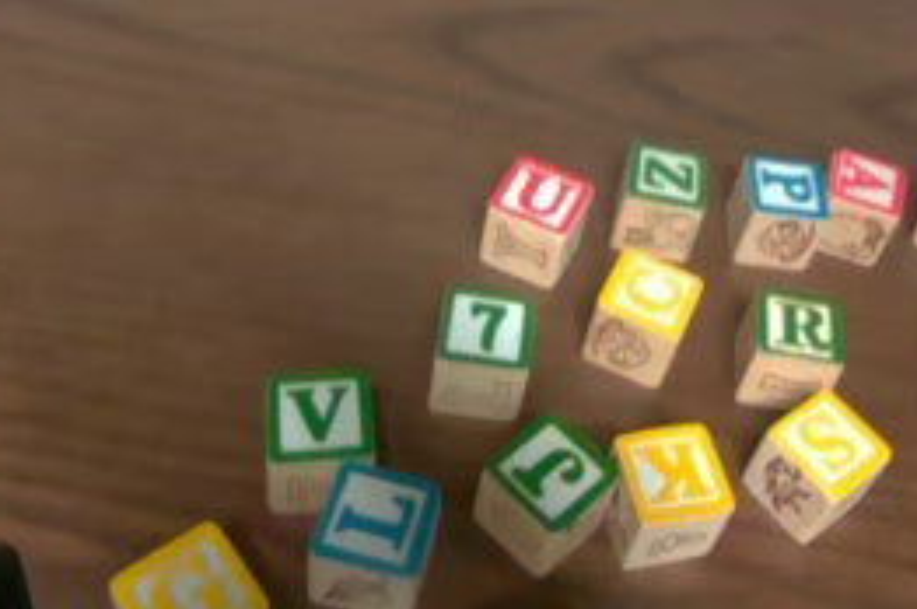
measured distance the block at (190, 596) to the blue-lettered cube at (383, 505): 2.1 in
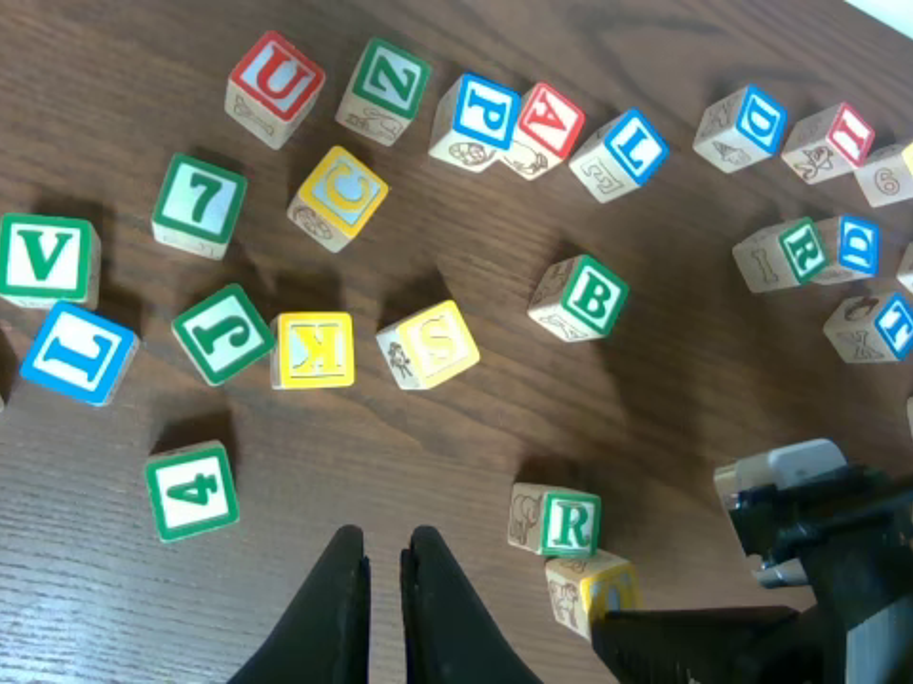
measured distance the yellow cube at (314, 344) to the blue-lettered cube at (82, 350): 3.4 in
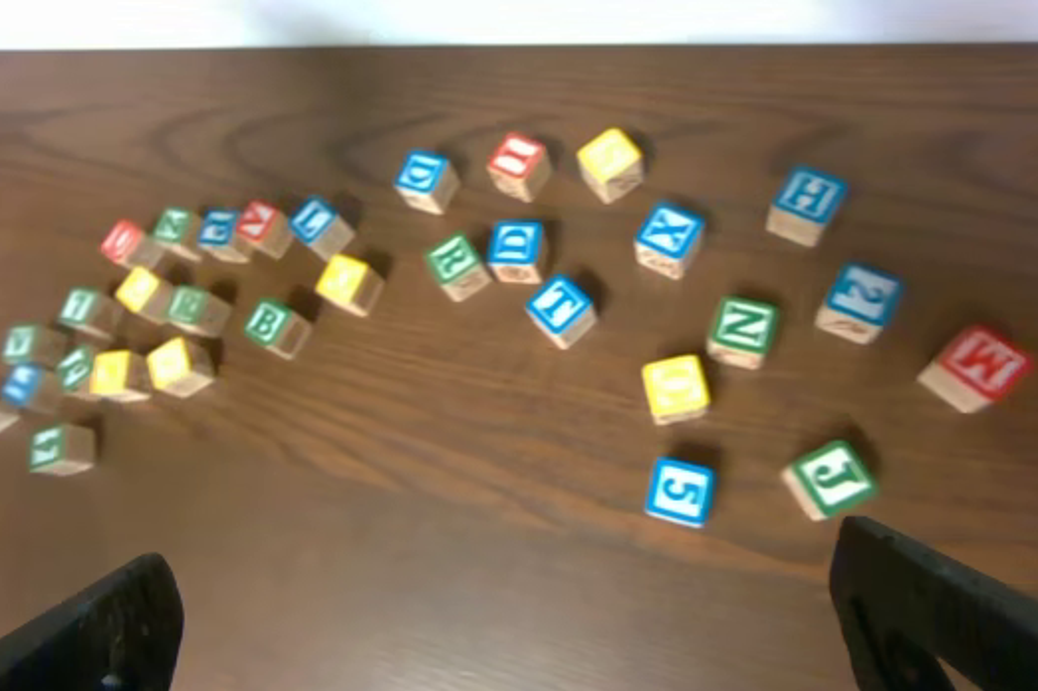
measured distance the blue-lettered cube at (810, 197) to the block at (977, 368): 4.9 in
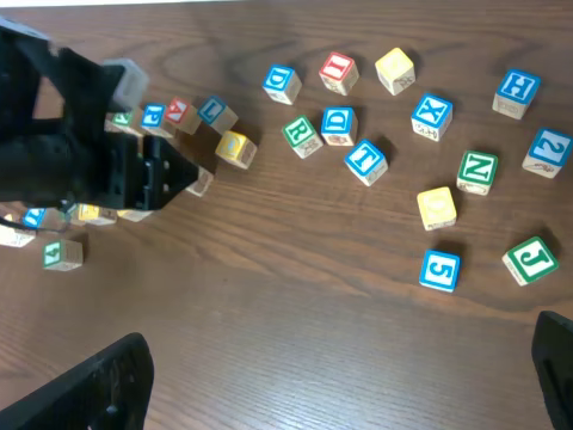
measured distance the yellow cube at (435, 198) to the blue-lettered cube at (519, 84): 5.4 in
